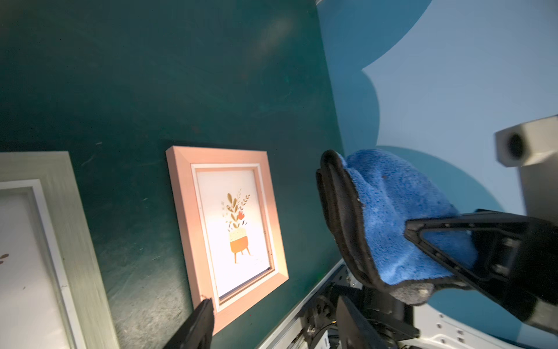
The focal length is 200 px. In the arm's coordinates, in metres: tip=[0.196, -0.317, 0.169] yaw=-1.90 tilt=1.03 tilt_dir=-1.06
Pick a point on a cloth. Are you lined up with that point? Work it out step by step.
Cloth: pixel (393, 217)
Spot straight below the gripper: (163, 258)
Gap right in the image ≈ 0.125 m
Gap up in the image ≈ 0.035 m
Image right, in the arm's axes = (cos(yaw), sin(yaw)) = (cos(-1.90), sin(-1.90)) = (-0.323, -0.946)
Image up, in the arm's axes = (-sin(yaw), cos(yaw)) = (0.946, -0.323)
Move = gap right × image right + gap up × image up = 0.125 × (-0.323, -0.946) + 0.035 × (0.946, -0.323) = (-0.007, -0.130) m
New position = tip + move = (0.196, -0.317) + (-0.007, -0.130) = (0.189, -0.447) m
Distance to move = √((-0.007)² + (-0.130)²) = 0.130 m
Lined up (within 0.02 m)? 0.130 ≥ 0.02, so no
